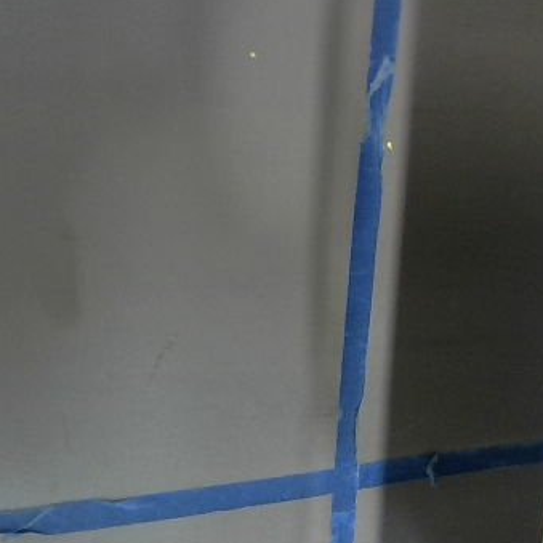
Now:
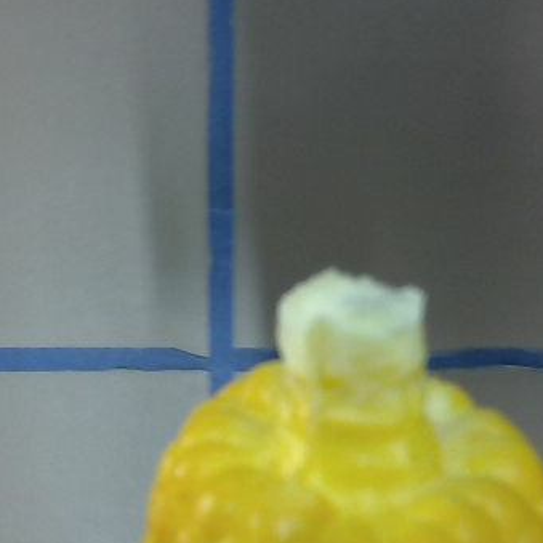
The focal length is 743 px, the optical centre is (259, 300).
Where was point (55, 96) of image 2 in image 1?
out of view
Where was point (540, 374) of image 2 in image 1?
[15, 536]
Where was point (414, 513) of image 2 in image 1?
out of view
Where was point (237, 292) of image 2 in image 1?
out of view
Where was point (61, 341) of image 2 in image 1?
out of view
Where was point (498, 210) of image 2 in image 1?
out of view
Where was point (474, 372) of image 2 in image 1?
out of view
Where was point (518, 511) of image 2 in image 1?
moved
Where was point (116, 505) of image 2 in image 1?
out of view
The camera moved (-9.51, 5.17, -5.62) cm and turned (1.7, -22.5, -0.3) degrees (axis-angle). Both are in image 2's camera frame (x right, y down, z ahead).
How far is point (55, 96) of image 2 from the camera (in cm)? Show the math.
Same point in image 1: out of view, so can't triangulate
Depth ≈ 28.0 cm
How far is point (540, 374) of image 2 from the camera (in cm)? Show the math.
Same point in image 1: (15, 536)
Lens distortion: small
With the camera's turn undone = (15, 536) rotated by (-1.7, 22.5, 0.3) degrees = (313, 548)
Disparity in x = 313 - 540 = -227 px
Pixels from centre = 313 - 259 = 54 px
Depth = (focal length × move right - pixels from centre × move ahead) / disparity = (743 × (-9.51) - 54 × (-5.62)) / (-227) = (-7065.93 - (-303.48)) / (-227) = -6762.45 / (-227) = 29.8 cm
